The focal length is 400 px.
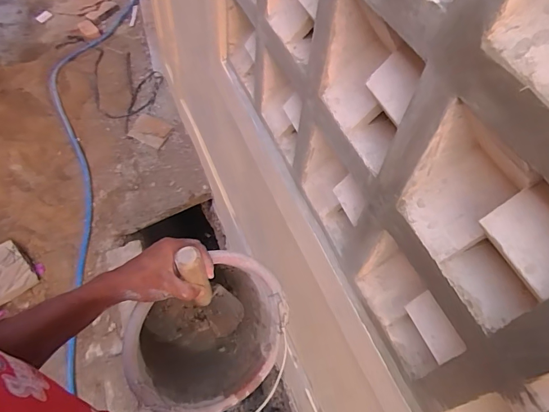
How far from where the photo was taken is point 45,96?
1675mm

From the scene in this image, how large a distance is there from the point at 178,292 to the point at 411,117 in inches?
13.17

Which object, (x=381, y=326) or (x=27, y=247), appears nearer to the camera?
(x=381, y=326)

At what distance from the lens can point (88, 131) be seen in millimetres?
1667

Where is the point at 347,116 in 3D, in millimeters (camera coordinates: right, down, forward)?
(95, -117, 518)

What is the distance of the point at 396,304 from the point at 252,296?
0.23 m

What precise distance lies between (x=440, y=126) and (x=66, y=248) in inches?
58.57

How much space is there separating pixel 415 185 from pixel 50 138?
158.1 centimetres

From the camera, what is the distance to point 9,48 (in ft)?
6.78

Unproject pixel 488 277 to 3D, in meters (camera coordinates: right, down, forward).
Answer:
(0.218, 0.073, 0.403)

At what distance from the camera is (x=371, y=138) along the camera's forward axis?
0.51 meters

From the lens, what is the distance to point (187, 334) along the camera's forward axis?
2.283ft

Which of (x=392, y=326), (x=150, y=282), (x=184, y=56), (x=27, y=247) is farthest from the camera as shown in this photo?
(x=184, y=56)

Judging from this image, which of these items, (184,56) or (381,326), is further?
(184,56)

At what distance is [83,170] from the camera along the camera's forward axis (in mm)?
1569

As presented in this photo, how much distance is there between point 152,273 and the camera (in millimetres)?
487

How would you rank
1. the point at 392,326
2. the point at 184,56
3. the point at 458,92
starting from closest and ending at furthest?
the point at 458,92 < the point at 392,326 < the point at 184,56

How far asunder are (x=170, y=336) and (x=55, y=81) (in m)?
1.51

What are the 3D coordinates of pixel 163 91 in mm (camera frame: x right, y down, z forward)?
(-494, -509, 1757)

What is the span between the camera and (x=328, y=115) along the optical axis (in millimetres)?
544

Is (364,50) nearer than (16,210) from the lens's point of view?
Yes

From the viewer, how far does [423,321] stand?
1.598 ft

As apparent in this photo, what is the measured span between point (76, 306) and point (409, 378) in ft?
1.43
